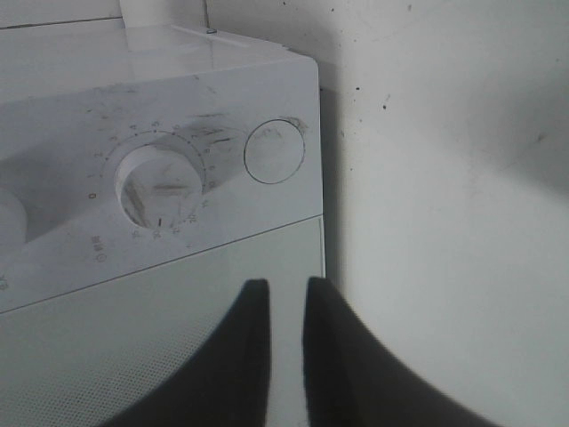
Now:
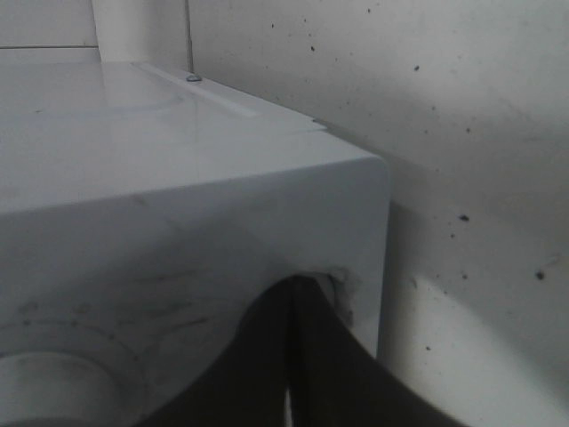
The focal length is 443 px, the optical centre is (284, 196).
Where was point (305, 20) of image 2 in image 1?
out of view
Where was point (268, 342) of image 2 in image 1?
on the gripper
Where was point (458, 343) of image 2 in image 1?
[362, 158]
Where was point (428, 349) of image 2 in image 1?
[351, 169]
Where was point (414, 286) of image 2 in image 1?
[343, 136]
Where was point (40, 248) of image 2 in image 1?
[159, 98]
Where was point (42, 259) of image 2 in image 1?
[159, 102]
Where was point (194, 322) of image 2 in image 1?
[224, 139]
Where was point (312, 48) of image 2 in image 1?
[284, 3]
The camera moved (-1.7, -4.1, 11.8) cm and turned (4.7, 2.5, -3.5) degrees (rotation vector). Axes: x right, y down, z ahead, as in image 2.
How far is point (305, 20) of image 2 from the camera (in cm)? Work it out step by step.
Match in image 1: out of view, so can't triangulate
Depth by eye ≈ 18.4 cm
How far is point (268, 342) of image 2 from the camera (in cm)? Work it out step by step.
Match in image 1: it moves with the camera, so can't triangulate
Depth by eye ≈ 8.5 cm
